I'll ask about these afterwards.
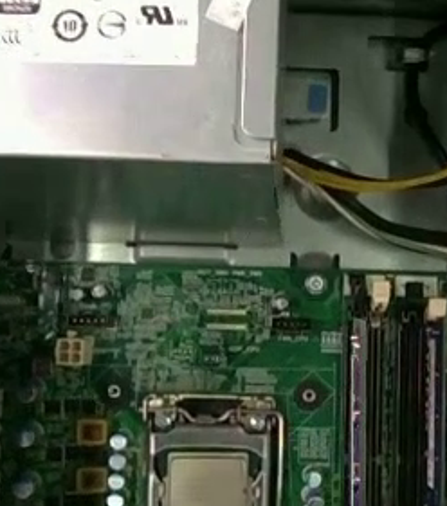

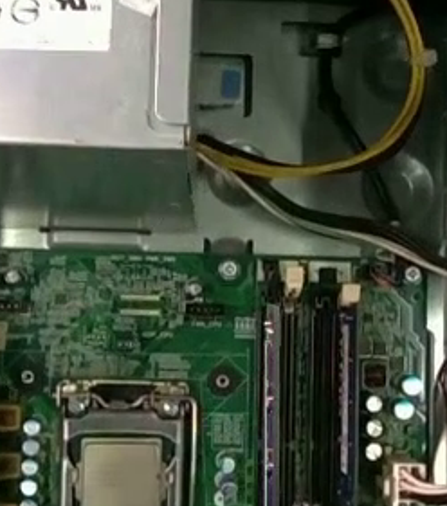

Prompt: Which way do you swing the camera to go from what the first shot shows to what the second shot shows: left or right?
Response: right

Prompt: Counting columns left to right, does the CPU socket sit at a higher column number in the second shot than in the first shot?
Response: no

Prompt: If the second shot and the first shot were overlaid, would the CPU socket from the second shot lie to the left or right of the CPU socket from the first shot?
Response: left

